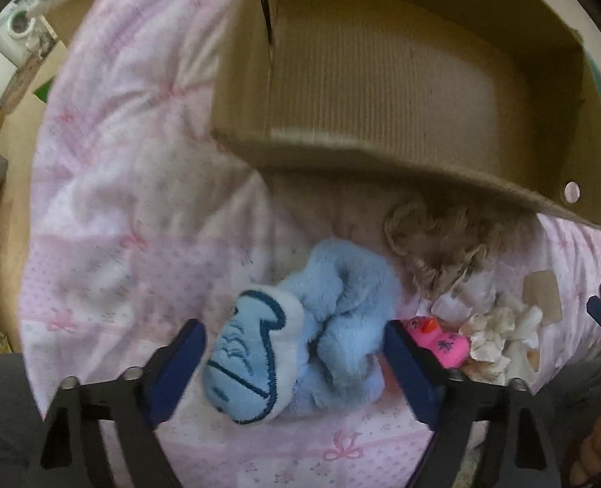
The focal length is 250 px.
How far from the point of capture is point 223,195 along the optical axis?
12.7cm

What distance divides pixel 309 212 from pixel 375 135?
5.9 centimetres

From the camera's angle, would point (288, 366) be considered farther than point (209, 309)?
No

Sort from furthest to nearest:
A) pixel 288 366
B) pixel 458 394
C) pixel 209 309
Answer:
1. pixel 209 309
2. pixel 288 366
3. pixel 458 394

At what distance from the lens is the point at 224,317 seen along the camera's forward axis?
118mm

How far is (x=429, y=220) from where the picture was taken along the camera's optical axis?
0.133 metres

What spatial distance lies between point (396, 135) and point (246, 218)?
0.319ft

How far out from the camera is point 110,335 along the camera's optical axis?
108 millimetres

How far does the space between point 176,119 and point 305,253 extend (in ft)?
0.386

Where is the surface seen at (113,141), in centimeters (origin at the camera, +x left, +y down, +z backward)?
(12.7, -7.2, -12.7)

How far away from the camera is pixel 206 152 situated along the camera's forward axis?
0.423 feet

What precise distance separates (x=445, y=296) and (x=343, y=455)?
0.114 m

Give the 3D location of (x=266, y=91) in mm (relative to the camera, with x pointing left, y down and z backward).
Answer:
(18, -84, -120)

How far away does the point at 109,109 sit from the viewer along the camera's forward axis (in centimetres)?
12.4

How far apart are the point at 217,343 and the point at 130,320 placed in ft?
0.180

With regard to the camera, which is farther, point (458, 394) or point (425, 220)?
point (425, 220)

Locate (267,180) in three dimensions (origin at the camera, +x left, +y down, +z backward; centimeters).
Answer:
(1.7, -3.3, -12.9)

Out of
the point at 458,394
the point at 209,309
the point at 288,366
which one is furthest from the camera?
the point at 209,309

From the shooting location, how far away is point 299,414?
11.4cm

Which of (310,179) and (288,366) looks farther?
(310,179)

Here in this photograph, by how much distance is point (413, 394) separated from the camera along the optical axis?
7.0 cm

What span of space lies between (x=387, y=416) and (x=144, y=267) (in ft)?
0.530

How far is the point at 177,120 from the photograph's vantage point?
0.133 m
